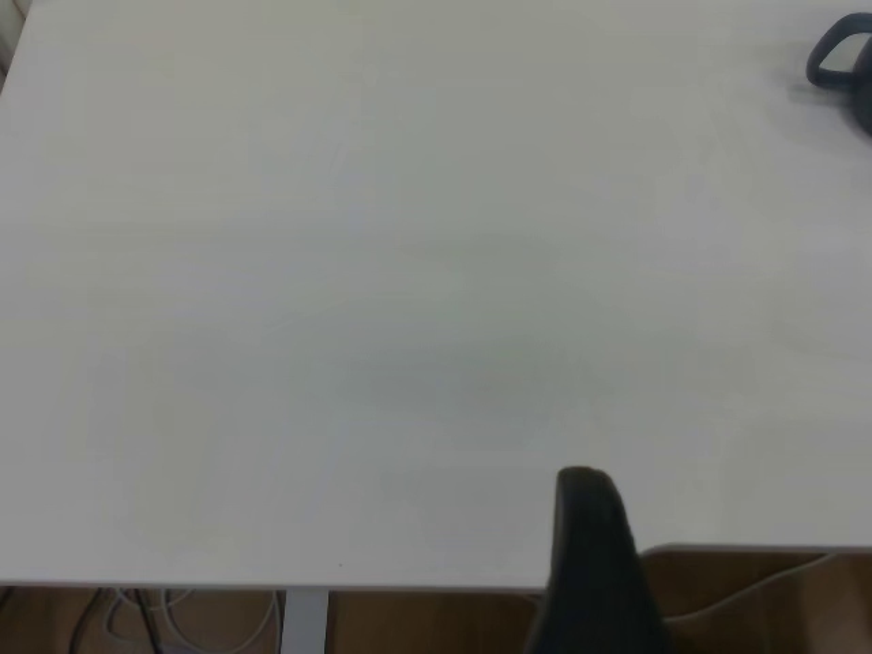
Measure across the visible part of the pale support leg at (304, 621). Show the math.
Actual size ≈ 6.2 cm
Endpoints: (284, 620), (326, 623)
Apparent size = √((326 − 284)² + (623 − 620)²) = 42 px
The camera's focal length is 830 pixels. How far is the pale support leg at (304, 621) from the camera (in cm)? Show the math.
Depth = focal length × actual size / apparent size = 830 × 6.2 / 42 = 122.5 cm
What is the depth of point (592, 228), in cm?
54.3
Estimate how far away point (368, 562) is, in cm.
45.2
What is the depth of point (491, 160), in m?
0.57
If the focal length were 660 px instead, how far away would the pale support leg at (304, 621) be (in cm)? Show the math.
Depth = focal length × actual size / apparent size = 660 × 6.2 / 42 = 97.4 cm
